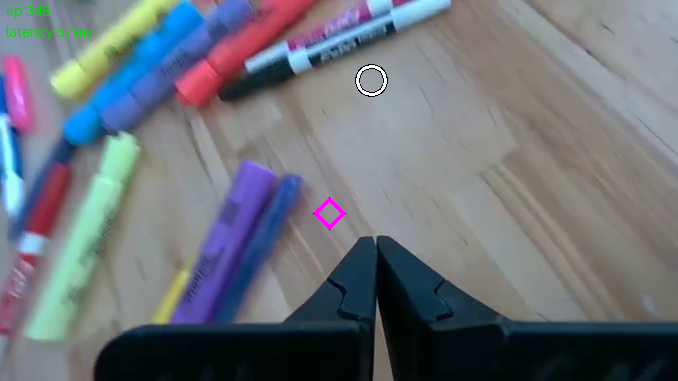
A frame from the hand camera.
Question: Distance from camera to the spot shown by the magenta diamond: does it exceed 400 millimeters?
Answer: no

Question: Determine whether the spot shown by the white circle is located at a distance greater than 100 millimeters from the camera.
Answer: yes

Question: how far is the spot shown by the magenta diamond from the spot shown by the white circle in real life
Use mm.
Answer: 74 millimeters

